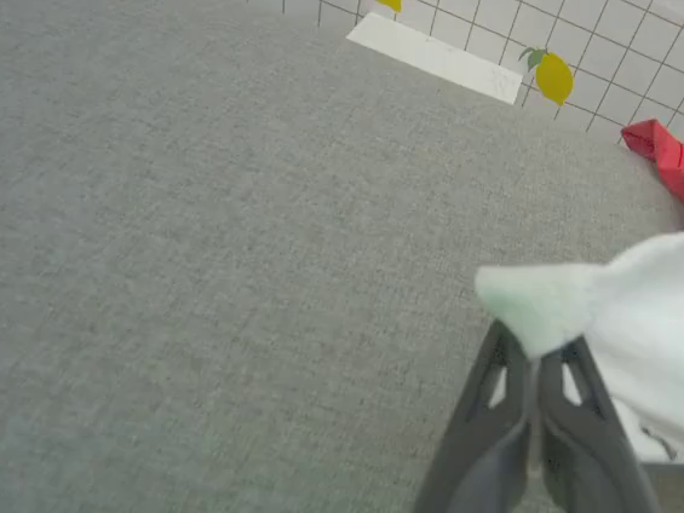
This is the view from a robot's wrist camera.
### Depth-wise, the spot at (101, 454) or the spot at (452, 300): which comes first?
The spot at (101, 454), I think.

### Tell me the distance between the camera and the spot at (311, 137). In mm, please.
That's 246 millimeters.

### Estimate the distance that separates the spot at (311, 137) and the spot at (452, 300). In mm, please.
~94 millimeters

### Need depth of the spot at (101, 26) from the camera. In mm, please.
Close to 289 millimeters.

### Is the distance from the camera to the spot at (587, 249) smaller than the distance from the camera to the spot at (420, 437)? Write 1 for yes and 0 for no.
0

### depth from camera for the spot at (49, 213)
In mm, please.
Around 202 millimeters.

